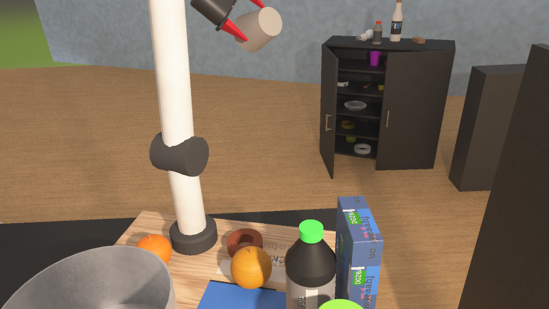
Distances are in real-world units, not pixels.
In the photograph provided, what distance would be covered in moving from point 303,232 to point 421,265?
1411mm

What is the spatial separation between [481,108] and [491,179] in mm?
456

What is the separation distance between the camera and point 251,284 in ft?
1.90

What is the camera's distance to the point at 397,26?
7.298 ft

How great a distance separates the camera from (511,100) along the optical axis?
189.3cm

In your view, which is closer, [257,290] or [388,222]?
[257,290]

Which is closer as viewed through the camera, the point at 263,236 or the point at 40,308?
the point at 40,308

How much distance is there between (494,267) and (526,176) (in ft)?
0.73

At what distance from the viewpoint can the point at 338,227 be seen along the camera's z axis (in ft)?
1.72

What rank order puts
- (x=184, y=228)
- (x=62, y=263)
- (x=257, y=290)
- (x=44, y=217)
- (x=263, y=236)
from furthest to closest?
(x=44, y=217) > (x=263, y=236) > (x=184, y=228) > (x=257, y=290) > (x=62, y=263)

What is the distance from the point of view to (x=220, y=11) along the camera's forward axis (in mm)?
712

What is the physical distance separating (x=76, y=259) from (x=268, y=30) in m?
0.52

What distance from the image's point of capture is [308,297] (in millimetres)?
485

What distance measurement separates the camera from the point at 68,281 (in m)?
0.53

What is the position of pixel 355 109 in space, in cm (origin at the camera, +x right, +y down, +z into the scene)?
(51.4, -28.7, 242.9)

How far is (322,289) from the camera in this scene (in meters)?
0.48

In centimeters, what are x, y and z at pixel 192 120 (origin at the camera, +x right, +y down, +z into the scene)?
(-13.0, -5.4, 60.0)
